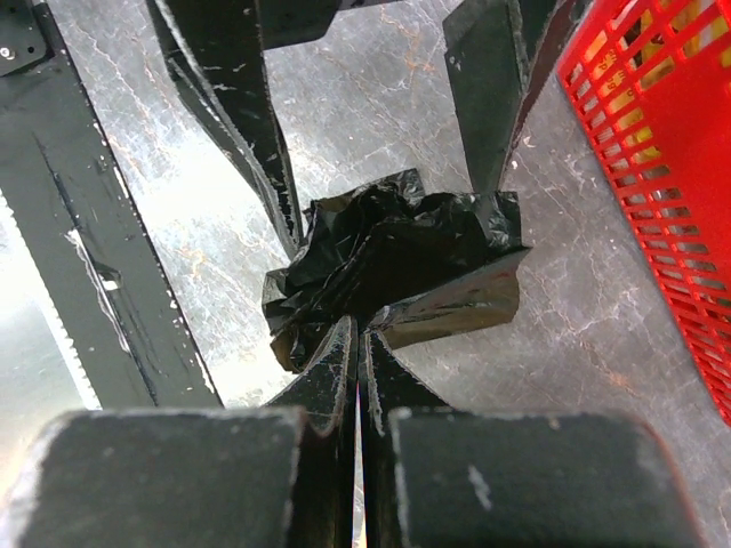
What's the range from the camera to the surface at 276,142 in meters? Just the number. 0.132
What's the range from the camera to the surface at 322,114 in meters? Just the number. 0.423
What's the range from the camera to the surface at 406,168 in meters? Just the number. 0.425
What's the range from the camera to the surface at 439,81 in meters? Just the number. 0.418
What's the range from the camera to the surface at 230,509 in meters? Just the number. 0.030
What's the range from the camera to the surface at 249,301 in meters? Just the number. 0.437
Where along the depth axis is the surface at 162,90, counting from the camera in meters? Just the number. 0.427
